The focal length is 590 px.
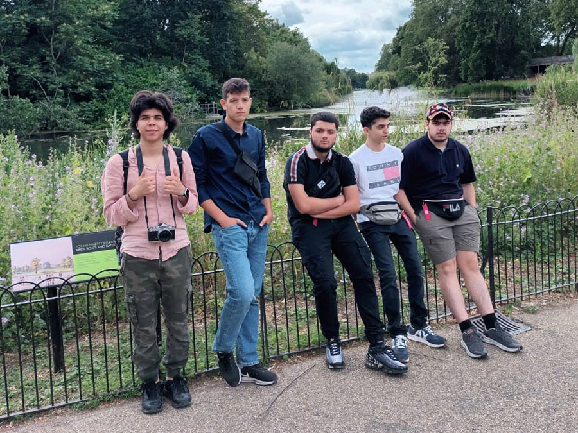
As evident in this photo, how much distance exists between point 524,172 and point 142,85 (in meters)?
37.1

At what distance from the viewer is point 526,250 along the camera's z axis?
6.70 m

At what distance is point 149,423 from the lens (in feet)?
11.5

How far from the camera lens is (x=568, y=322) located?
16.3 feet

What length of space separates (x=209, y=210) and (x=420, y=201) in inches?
69.7

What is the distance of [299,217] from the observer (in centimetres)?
414

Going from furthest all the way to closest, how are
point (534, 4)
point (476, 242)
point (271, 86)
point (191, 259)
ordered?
point (534, 4), point (271, 86), point (476, 242), point (191, 259)

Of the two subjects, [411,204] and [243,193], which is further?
[411,204]

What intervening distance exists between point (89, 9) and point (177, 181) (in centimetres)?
3828

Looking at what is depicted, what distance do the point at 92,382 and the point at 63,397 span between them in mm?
219

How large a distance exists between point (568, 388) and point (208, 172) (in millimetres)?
2674

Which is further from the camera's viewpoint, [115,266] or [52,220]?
[52,220]

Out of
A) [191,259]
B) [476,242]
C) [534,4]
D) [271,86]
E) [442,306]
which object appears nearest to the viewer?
[191,259]

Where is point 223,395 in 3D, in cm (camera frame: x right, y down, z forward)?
(-43, 117, 385)

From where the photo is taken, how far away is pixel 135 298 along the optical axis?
11.6 ft

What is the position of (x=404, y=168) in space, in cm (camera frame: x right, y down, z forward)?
(89, -37, 457)

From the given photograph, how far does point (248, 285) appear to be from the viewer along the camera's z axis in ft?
12.3

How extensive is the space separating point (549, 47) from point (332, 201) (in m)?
73.1

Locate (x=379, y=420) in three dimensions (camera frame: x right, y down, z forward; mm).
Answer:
(528, 1186, 3427)

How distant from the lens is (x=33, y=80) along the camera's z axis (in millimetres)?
34582

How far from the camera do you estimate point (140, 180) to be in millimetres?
3374

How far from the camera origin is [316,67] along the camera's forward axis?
56111mm
